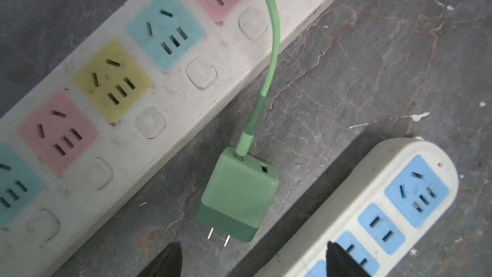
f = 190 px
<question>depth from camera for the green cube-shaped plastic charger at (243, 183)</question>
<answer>Depth: 119 millimeters.</answer>
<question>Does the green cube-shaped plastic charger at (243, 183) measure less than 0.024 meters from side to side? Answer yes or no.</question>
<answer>No</answer>
